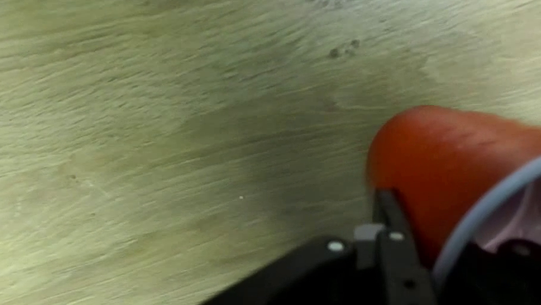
(1) which one is more distant point 0,149 or point 403,174
Solution: Point 0,149.
(2) Where in the image do you see the cup, and how far from the camera (in centimeters)?
Solution: 448,153, 14 cm
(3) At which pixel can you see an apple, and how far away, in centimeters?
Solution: Not in frame.
